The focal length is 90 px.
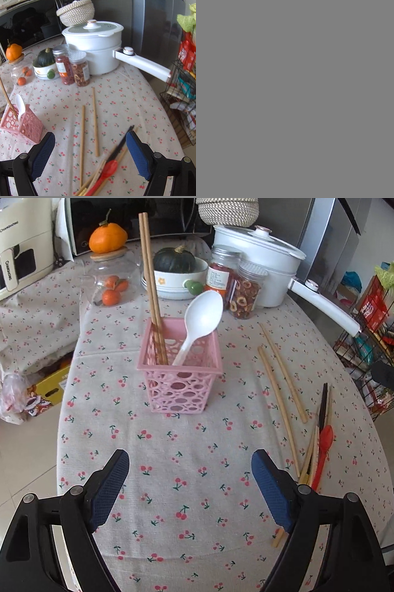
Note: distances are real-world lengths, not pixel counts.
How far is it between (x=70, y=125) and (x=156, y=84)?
792 mm

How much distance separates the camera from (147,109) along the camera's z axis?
1.079 ft

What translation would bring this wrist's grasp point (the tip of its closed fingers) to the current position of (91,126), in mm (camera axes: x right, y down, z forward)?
(-13, 38, 178)

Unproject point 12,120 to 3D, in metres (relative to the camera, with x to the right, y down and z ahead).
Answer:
(-0.235, 0.061, 0.235)

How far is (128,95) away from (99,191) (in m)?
0.302

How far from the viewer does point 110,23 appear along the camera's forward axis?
41.0 cm

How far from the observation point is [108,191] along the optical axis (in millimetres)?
183

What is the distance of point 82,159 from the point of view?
0.240 meters

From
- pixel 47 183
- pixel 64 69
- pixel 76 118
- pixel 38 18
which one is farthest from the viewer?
pixel 38 18

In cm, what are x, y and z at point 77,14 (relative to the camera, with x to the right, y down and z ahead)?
(-7.9, -34.2, 35.7)

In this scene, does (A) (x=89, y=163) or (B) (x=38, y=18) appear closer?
(A) (x=89, y=163)

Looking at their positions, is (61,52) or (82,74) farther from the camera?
(82,74)

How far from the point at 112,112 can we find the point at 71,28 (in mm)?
369

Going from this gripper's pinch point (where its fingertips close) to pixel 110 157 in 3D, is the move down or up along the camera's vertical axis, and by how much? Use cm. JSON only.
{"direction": "down", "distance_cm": 10.2}

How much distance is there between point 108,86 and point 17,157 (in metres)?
0.370

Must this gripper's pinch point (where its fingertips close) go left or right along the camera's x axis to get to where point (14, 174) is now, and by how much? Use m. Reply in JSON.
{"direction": "left", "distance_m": 0.048}

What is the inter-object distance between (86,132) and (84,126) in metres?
0.020

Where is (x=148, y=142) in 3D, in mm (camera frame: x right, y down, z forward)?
(136, 117, 257)

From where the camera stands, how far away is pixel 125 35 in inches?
21.98

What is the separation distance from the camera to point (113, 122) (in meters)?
0.310

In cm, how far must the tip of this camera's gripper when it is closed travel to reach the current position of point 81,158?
15.7

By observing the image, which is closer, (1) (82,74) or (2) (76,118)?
(2) (76,118)

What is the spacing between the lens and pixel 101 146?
26.3cm

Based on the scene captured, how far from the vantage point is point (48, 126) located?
0.306 metres

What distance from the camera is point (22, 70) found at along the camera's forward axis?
1.417 ft

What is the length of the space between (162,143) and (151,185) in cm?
25.9

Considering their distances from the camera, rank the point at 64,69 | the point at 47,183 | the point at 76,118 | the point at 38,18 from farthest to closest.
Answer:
the point at 38,18 > the point at 64,69 > the point at 76,118 > the point at 47,183
